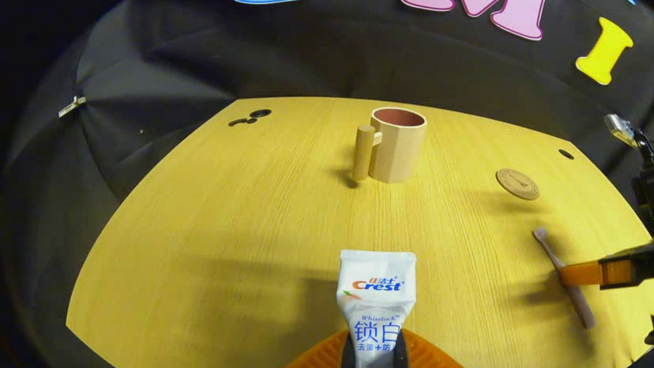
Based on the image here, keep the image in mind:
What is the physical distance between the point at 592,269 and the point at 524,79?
0.559m

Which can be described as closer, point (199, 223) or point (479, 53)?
point (199, 223)

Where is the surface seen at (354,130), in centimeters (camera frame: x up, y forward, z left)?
(12.3, 50.0, -5.1)

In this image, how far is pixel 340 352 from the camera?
0.315 feet

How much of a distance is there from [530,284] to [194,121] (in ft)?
2.856

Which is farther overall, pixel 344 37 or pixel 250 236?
pixel 344 37

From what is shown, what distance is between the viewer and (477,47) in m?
0.435

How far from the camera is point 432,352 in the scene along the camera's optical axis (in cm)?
8.8

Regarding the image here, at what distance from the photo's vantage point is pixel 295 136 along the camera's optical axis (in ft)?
1.597

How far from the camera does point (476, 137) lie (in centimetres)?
49.7

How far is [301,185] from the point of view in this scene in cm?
36.2

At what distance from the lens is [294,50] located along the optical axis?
1.779 feet

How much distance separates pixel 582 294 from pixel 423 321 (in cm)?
23.9

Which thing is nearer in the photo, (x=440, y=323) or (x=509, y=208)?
(x=440, y=323)

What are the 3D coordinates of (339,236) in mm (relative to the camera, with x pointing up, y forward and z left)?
(-68, 284, -13)

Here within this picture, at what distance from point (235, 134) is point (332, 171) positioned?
25.6 centimetres

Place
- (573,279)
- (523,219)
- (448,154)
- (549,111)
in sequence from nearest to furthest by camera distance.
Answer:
(573,279) → (523,219) → (448,154) → (549,111)

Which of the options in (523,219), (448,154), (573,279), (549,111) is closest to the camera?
(573,279)

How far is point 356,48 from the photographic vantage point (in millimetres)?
518

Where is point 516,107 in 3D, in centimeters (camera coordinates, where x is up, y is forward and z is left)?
(26.9, 52.0, -49.2)

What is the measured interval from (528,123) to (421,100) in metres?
0.335

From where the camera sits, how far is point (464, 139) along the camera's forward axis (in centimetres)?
48.8

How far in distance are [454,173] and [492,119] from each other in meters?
0.382
